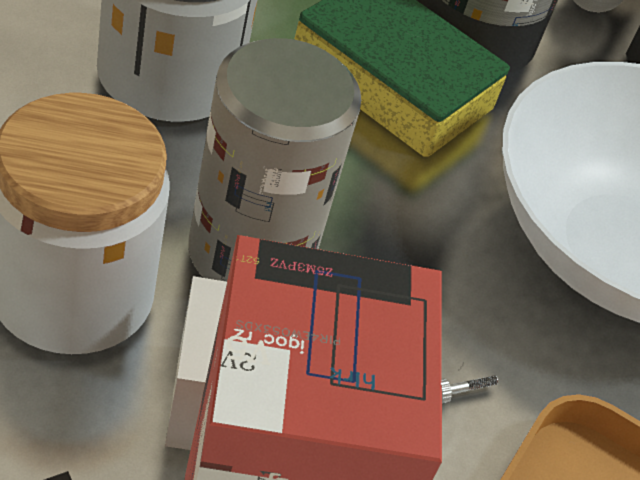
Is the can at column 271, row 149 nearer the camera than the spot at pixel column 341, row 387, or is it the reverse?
the spot at pixel column 341, row 387
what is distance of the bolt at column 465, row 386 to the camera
roughly 59.4 cm
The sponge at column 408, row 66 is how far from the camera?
roughly 70.1 cm
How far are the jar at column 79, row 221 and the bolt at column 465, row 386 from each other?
roughly 21.0 cm
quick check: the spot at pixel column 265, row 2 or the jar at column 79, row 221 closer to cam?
the jar at column 79, row 221
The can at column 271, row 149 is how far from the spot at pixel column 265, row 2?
roughly 26.6 cm
